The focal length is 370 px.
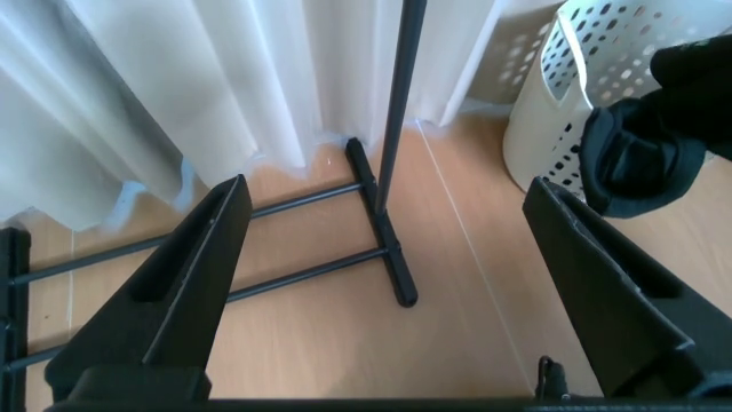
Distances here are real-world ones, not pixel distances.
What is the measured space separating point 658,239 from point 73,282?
124.2cm

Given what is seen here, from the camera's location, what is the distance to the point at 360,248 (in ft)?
2.611

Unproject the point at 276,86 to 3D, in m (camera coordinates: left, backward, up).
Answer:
(0.137, -0.601, 0.190)

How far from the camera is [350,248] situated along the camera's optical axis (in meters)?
0.795

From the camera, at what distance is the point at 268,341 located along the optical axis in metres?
0.712

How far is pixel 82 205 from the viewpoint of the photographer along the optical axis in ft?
2.378

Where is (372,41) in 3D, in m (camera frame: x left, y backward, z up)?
(-0.016, -0.595, 0.259)

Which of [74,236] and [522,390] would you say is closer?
[522,390]

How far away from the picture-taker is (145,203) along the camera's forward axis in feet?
2.712

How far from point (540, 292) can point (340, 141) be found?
547 millimetres

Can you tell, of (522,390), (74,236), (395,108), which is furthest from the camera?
(74,236)

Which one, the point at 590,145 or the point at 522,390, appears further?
the point at 522,390

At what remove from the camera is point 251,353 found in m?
0.703

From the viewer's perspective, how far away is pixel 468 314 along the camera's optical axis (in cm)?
74.4

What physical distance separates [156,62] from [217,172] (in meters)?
0.286

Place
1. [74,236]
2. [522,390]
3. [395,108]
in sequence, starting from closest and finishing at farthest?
[395,108], [522,390], [74,236]

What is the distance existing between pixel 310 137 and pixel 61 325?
60.8 centimetres

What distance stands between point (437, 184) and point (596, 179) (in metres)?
0.357

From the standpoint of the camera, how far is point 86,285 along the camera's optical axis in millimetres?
750

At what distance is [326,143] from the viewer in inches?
35.49

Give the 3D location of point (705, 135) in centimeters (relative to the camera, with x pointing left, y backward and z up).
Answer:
(-52.5, -57.1, 10.6)

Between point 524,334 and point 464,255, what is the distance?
0.619ft

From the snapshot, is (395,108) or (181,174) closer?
(395,108)
